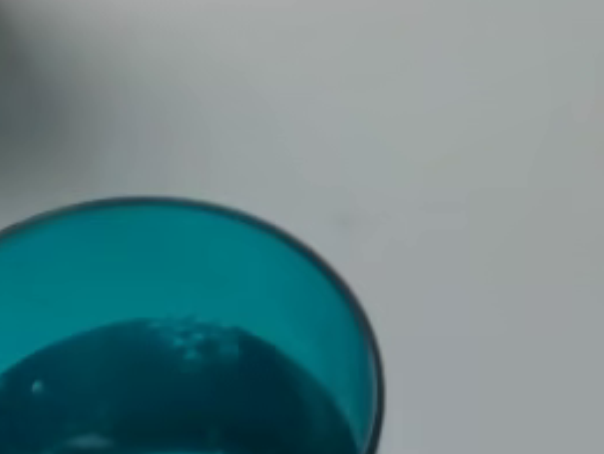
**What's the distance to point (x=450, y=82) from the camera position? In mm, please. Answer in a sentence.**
I'd say 366 mm.

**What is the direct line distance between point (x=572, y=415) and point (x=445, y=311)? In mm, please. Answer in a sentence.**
The distance is about 38 mm.

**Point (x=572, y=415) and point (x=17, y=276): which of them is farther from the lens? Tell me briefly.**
point (x=572, y=415)

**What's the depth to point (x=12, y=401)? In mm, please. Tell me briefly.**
Close to 230 mm.

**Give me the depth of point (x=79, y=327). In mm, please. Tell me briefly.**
Roughly 228 mm from the viewpoint.

